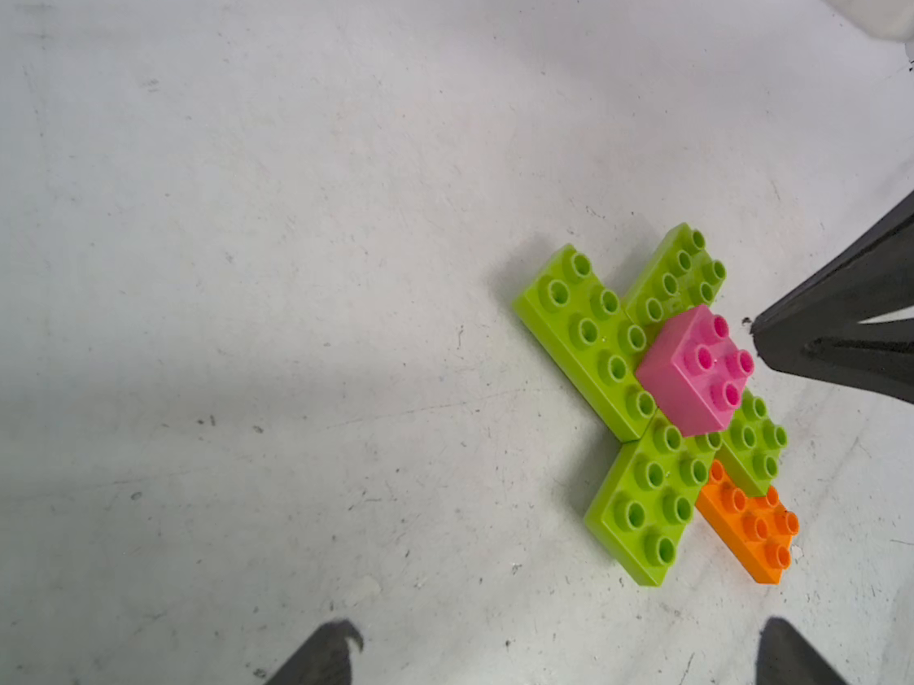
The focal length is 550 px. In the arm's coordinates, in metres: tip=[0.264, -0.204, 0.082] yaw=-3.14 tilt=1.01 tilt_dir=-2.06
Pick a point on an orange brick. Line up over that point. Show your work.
Orange brick: pixel (758, 527)
Spot straight below the gripper: (377, 612)
Error right in the picture ≈ 0.154 m
Error up in the picture ≈ 0.023 m
Picture right, in the arm's axes = (cos(yaw), sin(yaw)) = (cos(-3.14), sin(-3.14)) = (-1.000, -0.002)
Picture up, in the arm's axes = (-sin(yaw), cos(yaw)) = (0.002, -1.000)
Move = error right × picture right + error up × picture up = 0.154 × (-1.000, -0.002) + 0.023 × (0.002, -1.000) = (-0.154, -0.023) m
Goal = tip + move = (0.264, -0.204) + (-0.154, -0.023) = (0.110, -0.227) m
Length of the move = √((-0.154)² + (-0.023)²) = 0.156 m
Lined up before the move (within 0.02 m)? 0.156 ≥ 0.02, so no
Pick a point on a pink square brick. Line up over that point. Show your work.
Pink square brick: pixel (693, 372)
Spot straight below the gripper: (377, 612)
Error right in the picture ≈ 0.090 m
Error up in the picture ≈ 0.068 m
Picture right, in the arm's axes = (cos(yaw), sin(yaw)) = (cos(-3.14), sin(-3.14)) = (-1.000, -0.002)
Picture up, in the arm's axes = (-sin(yaw), cos(yaw)) = (0.002, -1.000)
Move = error right × picture right + error up × picture up = 0.090 × (-1.000, -0.002) + 0.068 × (0.002, -1.000) = (-0.090, -0.068) m
Goal = tip + move = (0.264, -0.204) + (-0.090, -0.068) = (0.174, -0.272) m
Length of the move = √((-0.090)² + (-0.068)²) = 0.113 m
Lined up before the move (within 0.02 m)? 0.113 ≥ 0.02, so no
